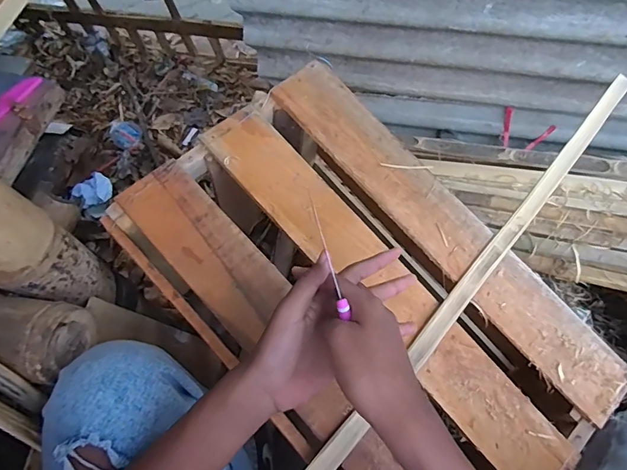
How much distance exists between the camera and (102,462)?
364mm

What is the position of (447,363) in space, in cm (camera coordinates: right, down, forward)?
(15.6, 14.9, 51.1)

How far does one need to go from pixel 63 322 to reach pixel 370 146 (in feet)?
1.334

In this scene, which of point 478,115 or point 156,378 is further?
point 478,115

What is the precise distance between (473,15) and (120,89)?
0.954 metres

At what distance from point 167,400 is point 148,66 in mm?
1140

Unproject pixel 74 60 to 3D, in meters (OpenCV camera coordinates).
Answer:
(-0.676, -0.493, 1.266)

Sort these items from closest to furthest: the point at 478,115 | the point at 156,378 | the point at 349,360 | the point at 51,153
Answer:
1. the point at 349,360
2. the point at 156,378
3. the point at 478,115
4. the point at 51,153

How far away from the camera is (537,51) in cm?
77.8

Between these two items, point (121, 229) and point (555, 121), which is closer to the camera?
point (121, 229)

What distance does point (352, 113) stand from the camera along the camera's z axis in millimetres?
599

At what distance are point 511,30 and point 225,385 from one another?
0.750m

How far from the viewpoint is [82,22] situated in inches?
49.98

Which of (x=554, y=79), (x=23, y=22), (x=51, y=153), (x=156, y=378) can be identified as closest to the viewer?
(x=156, y=378)

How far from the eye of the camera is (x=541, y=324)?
53.6 centimetres

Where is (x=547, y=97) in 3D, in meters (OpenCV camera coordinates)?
(0.450, -0.263, 0.841)

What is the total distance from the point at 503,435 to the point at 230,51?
4.452 ft

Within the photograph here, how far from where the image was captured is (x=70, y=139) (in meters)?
1.161

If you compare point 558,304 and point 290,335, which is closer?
point 290,335

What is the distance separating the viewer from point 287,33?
0.885 m

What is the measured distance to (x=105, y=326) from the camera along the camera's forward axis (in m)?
0.532

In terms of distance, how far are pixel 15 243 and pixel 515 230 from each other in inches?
21.69

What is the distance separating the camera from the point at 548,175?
1.950 ft
